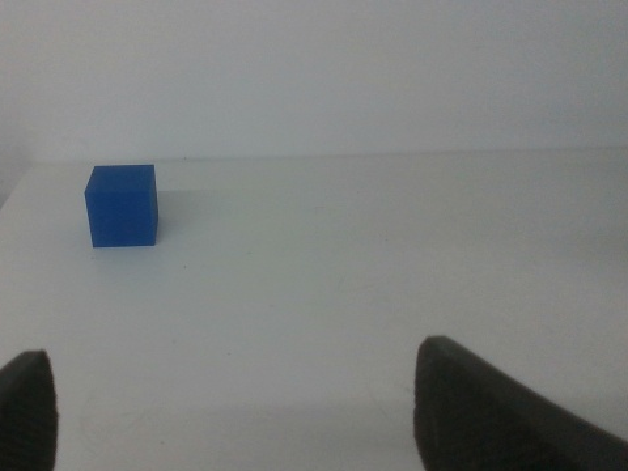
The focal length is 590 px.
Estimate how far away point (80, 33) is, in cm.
59.1
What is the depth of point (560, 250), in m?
0.47
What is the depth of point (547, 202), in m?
0.54
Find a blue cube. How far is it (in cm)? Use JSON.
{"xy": [122, 206], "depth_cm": 47.2}
